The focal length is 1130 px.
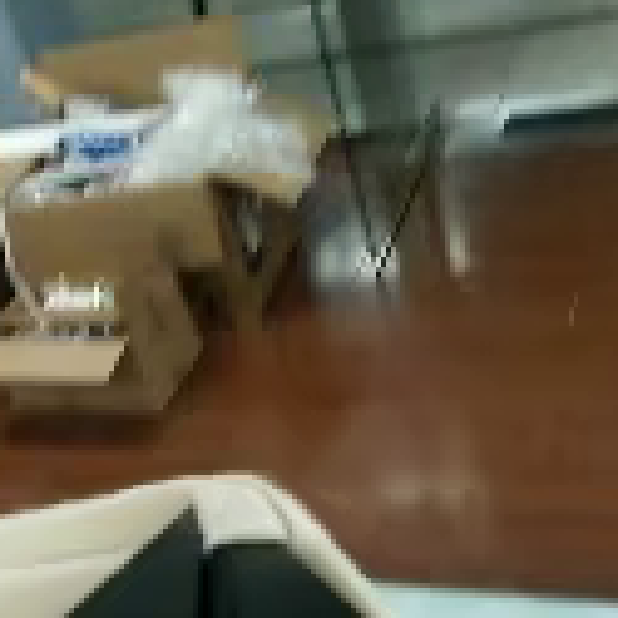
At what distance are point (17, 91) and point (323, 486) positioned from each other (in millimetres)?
1054

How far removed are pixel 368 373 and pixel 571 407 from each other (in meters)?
0.339

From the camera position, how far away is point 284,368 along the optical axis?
75.81 inches

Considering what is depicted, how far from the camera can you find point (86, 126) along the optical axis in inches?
81.42

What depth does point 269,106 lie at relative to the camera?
205.5 centimetres

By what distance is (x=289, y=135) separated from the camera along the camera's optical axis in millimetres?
2030

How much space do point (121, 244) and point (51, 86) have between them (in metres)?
0.390

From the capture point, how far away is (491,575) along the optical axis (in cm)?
141.8

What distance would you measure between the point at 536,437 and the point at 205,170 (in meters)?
0.709

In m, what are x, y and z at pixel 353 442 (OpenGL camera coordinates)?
(0.066, -0.201, -1.713)

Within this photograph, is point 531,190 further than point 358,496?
Yes

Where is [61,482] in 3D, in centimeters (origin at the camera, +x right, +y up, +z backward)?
(-39.8, -28.0, -179.8)

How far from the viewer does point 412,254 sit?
211.1 cm

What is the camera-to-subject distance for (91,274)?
2.024 m

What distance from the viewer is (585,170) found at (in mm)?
2205

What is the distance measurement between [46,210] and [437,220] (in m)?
0.740

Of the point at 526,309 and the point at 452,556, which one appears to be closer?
the point at 452,556

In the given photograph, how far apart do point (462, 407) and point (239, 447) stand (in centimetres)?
34.7

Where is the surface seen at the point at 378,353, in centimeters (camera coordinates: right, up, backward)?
(11.3, -7.4, -188.9)

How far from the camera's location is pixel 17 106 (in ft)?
7.233
